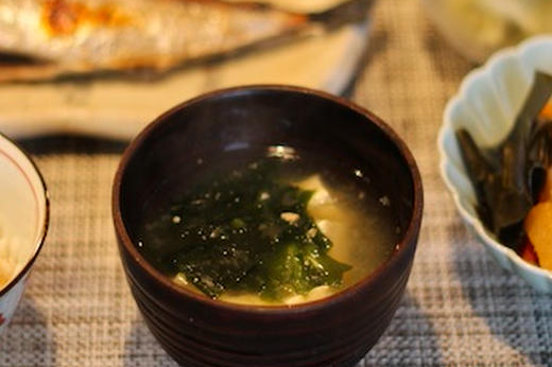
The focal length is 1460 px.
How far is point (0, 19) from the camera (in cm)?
77.3
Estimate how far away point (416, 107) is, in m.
0.736
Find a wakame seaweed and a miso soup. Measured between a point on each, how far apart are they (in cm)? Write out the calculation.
Wakame seaweed: at (244, 237), depth ~ 56.8 cm
Miso soup: at (270, 227), depth ~ 57.2 cm
Difference across the image ~ 1.1 cm
Depth difference = 57.2 - 56.8 = 0.4 cm
Total distance = sqrt(difference across the image**2 + depth difference**2) = sqrt(1.1**2 + 0.4**2) = 1.2 cm
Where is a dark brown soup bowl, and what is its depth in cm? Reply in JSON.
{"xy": [265, 331], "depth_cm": 51.0}
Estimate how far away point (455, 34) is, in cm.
73.6
